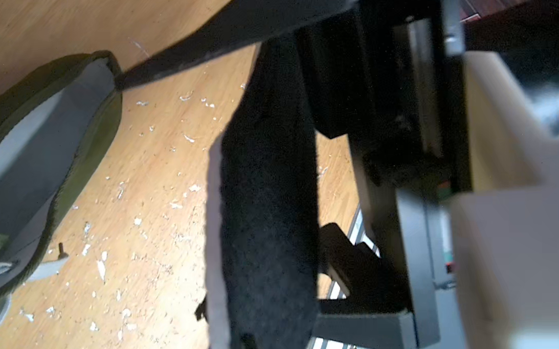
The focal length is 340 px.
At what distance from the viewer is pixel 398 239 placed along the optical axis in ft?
0.467

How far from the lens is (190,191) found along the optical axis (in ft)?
1.068

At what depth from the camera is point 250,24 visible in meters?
0.095

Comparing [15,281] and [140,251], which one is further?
[140,251]

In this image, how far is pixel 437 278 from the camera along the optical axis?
5.78 inches

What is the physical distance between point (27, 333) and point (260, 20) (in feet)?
0.895

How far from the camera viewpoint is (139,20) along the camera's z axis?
12.15 inches

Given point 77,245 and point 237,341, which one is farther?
point 77,245

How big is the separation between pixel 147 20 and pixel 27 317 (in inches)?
10.27

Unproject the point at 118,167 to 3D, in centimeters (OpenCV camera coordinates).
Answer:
(-14.2, -0.6, 28.4)

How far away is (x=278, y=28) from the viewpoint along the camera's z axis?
0.095 meters

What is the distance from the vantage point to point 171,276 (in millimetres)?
306

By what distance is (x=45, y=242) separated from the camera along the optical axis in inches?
6.97

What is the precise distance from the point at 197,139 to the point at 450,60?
0.261 m

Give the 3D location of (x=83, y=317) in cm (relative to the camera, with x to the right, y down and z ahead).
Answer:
(-15.6, 10.7, 25.7)

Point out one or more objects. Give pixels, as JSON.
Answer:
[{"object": "black insole", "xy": [266, 205]}]

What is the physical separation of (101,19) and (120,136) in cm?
10.3

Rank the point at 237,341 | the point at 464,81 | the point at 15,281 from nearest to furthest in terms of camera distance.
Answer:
the point at 237,341
the point at 464,81
the point at 15,281
